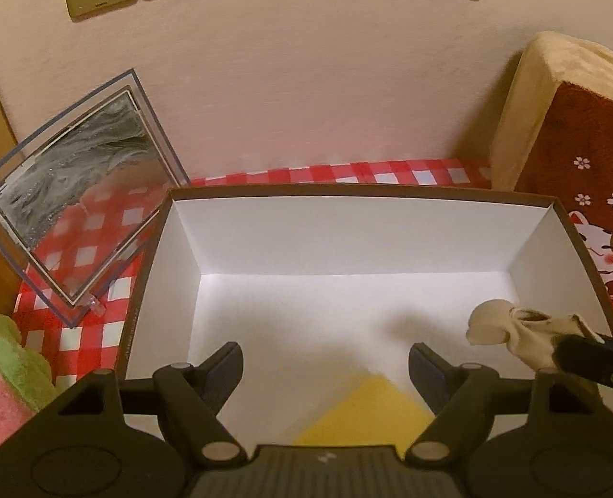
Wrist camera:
How much is the distance from the surface at (284, 188) to the surface at (234, 447), in m?
=> I get 0.228 metres.
Guess how far the surface at (403, 324) is from the lens. (Unit: m)
=> 0.320 metres, roughly.
please estimate depth for the surface at (284, 188)
(Unit: m)
=> The camera is 0.273 metres from the surface at (284, 188).
Does the surface at (234, 447) fall at a range of less than 0.14 metres from the camera?
=> Yes.
The surface at (323, 336) to the surface at (245, 325), how far, in m?
=> Roughly 0.072 metres.
Camera distance of the surface at (106, 202), in m?
=> Somewhere near 0.326 metres.
Give the 3D distance separating the surface at (106, 202) and the surface at (403, 324). (Unit: m)
=> 0.319 metres
Can you tell how far the surface at (323, 336) is from the camera, in m?
=> Its depth is about 0.312 metres.
